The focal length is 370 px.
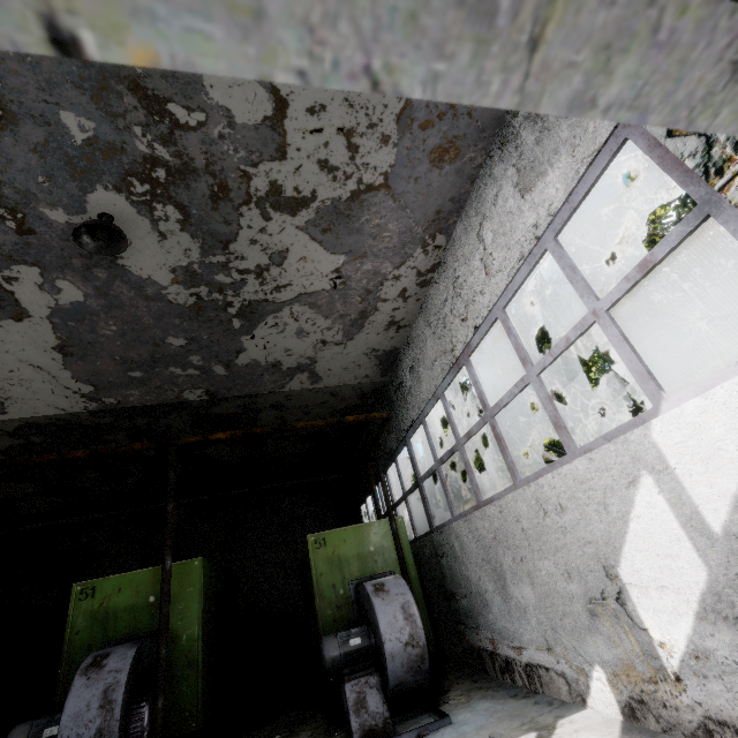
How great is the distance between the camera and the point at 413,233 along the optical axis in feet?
21.3

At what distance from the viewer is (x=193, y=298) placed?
6.63 metres

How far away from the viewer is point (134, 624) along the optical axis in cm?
613

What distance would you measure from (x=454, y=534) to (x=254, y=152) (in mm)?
7604

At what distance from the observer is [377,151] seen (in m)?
5.12

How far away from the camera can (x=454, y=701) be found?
5.97 m

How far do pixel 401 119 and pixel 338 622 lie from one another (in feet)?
26.6

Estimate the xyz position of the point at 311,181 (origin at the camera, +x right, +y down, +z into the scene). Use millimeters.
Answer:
(-816, -2680, 5277)

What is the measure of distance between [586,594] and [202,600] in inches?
238

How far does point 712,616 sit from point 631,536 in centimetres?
79

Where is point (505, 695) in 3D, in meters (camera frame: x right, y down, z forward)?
(2.10, 5.02, 5.66)

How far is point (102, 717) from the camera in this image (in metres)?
4.46

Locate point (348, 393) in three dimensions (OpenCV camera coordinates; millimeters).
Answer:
(-611, 750, 11164)

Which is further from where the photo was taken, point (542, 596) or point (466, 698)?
point (466, 698)

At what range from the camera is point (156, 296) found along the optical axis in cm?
643

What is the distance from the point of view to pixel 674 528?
3.39m

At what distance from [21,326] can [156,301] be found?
2.27 metres

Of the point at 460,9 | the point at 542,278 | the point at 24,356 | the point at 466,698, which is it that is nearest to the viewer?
the point at 460,9

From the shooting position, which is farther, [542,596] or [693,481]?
[542,596]

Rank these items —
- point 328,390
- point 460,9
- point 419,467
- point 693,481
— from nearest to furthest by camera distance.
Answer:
point 460,9, point 693,481, point 419,467, point 328,390

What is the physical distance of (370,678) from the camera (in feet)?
18.1

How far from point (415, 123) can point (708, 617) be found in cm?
613

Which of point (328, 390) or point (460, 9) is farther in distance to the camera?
point (328, 390)
